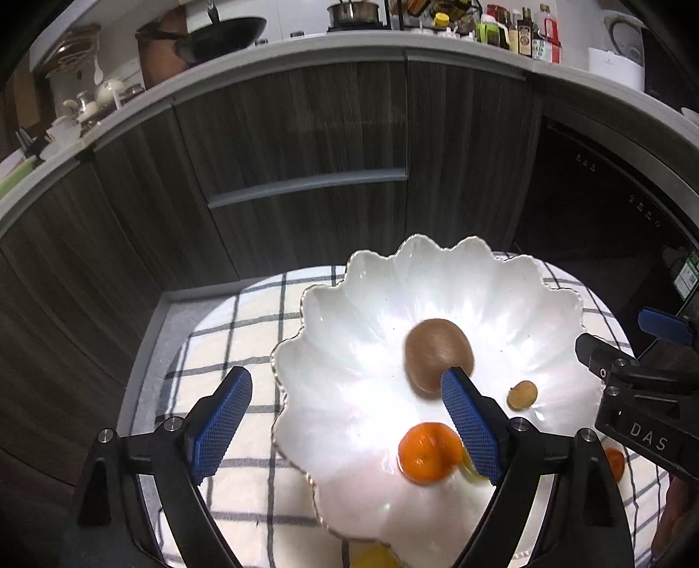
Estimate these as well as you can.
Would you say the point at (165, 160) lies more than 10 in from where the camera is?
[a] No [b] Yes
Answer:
b
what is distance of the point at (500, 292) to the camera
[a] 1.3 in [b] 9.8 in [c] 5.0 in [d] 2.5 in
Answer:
b
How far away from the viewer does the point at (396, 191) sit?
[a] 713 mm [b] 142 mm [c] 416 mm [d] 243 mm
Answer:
a
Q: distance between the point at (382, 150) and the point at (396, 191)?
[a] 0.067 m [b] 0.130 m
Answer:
b
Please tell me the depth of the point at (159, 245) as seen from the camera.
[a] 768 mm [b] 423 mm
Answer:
a
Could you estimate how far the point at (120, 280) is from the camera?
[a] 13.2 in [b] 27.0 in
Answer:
b
